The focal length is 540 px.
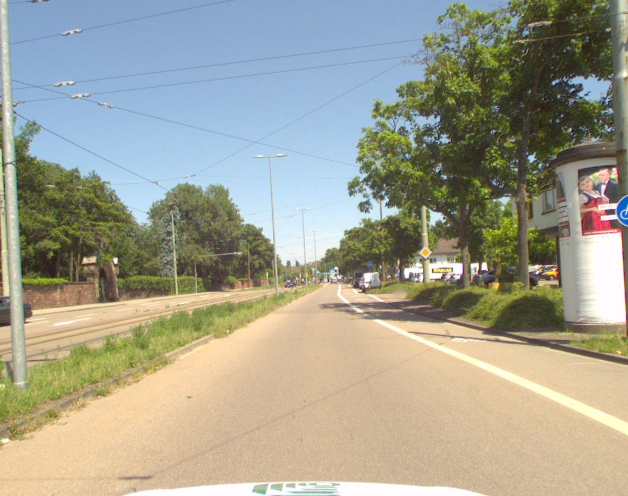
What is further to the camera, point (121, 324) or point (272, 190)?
point (272, 190)

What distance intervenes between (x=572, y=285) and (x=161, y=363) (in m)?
9.03

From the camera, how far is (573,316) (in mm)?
12310

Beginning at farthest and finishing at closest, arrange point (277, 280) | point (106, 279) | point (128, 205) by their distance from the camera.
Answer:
1. point (128, 205)
2. point (106, 279)
3. point (277, 280)

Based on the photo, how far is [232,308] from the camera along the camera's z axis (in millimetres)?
22365

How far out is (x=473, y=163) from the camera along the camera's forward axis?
1826 centimetres

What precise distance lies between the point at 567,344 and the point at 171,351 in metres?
7.83

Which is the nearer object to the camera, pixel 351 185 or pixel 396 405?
pixel 396 405

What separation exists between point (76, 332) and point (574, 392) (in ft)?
57.3

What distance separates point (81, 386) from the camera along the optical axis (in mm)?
7179

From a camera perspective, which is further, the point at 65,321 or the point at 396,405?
the point at 65,321

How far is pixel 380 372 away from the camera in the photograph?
866cm

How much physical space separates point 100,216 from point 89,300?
7.90 m

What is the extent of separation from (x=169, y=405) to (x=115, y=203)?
4478 cm

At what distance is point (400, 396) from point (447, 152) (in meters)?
11.9

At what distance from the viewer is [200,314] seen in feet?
57.5

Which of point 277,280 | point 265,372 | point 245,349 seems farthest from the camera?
point 277,280

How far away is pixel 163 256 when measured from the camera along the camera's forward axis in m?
74.6

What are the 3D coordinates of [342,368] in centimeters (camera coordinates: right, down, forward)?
(43, 202, 908)

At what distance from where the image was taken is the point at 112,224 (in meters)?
47.6

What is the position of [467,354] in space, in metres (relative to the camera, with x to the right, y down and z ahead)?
(2.86, 2.02, 10.40)

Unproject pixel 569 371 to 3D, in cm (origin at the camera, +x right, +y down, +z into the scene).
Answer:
(383, 187, 837)

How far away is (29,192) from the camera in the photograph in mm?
47164
